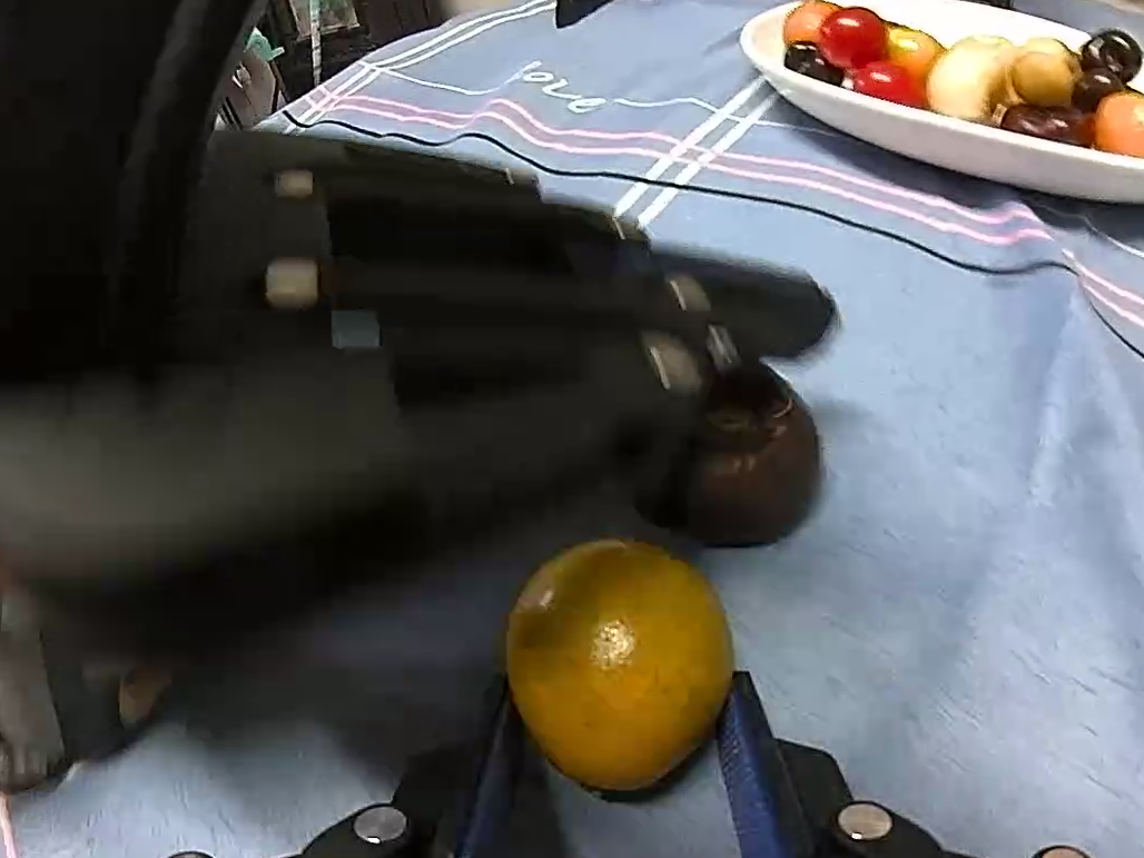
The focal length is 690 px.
<question>Let's figure out how wide the yellow fruit seen at 619,646 is. Answer in a sentence.</question>
<answer>To grasp the yellow fruit seen at 619,646, the gripper must open about 1.5 in.</answer>
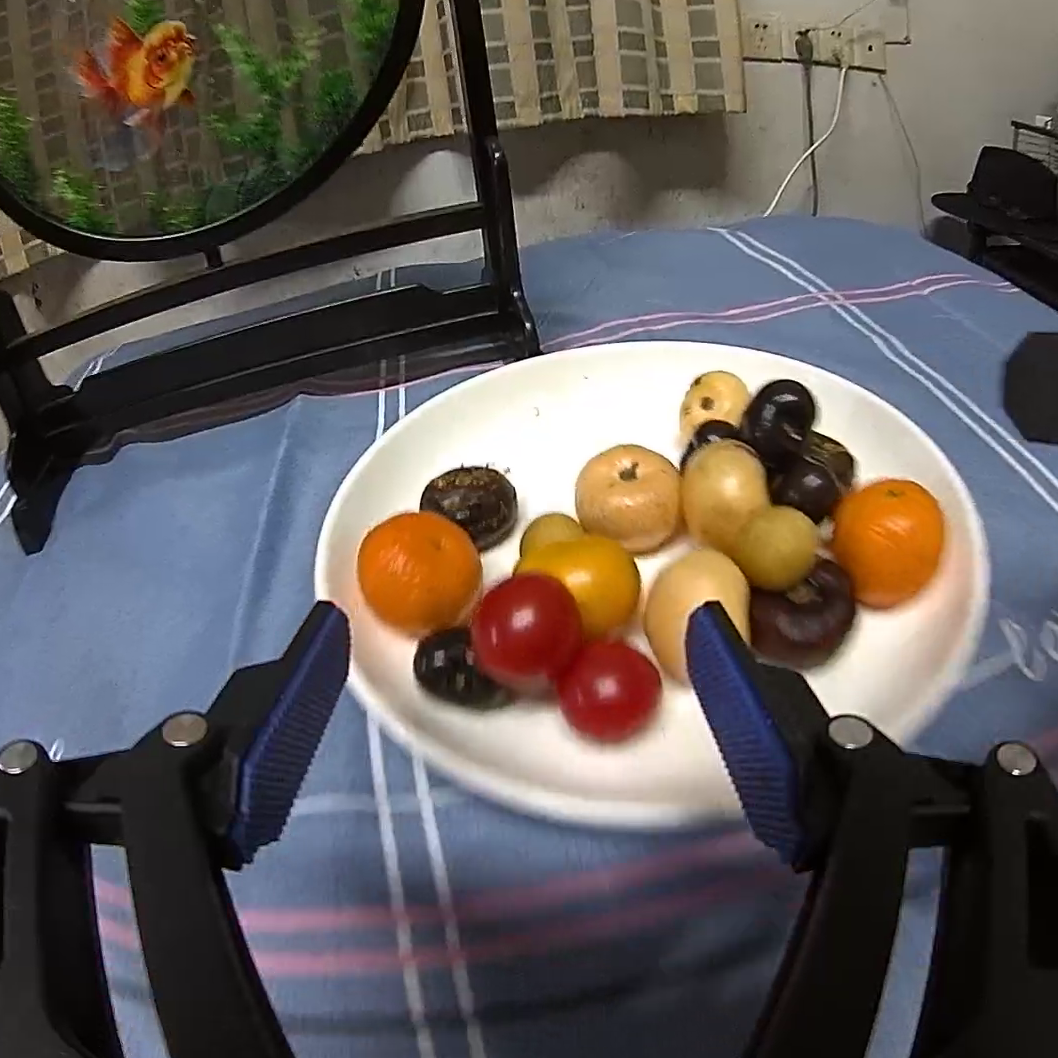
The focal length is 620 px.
<question>Let's figure out how wide the red round fruit seen at 528,620 is. Answer in a sentence.</question>
<answer>To grasp the red round fruit seen at 528,620, the gripper must open about 1.2 in.</answer>
